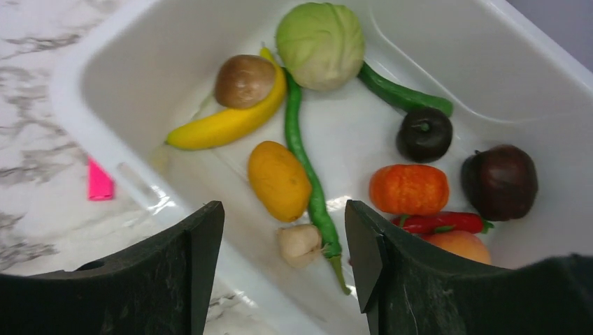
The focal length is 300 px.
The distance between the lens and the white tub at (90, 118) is twenty-one centimetres.
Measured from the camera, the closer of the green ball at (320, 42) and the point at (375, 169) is the green ball at (320, 42).
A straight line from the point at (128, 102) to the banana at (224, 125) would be ten centimetres long.
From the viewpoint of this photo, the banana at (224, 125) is thirty-three centimetres away.
